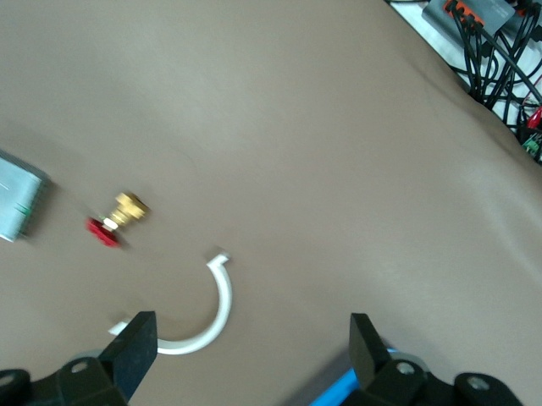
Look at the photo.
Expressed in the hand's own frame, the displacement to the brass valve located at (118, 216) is 205 mm to the left, 22 mm up and 292 mm forward.
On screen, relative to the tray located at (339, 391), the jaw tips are higher.
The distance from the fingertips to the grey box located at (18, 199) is 441 mm.
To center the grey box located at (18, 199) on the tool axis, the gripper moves 336 mm to the left and 48 mm up.
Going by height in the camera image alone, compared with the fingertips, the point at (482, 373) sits lower.
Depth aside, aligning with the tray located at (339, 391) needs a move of 103 mm to the right and 227 mm down.
